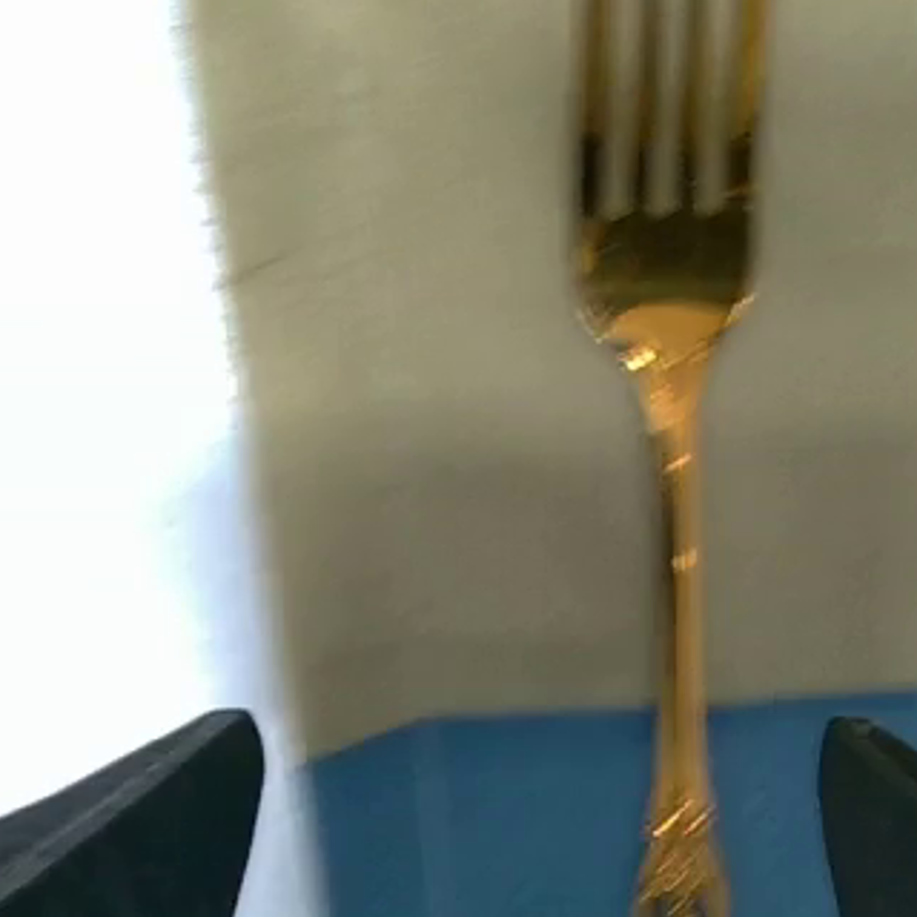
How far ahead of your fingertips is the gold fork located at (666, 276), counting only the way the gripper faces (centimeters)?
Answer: Close to 5.5 centimeters.
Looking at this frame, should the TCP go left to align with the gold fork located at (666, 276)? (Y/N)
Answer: N
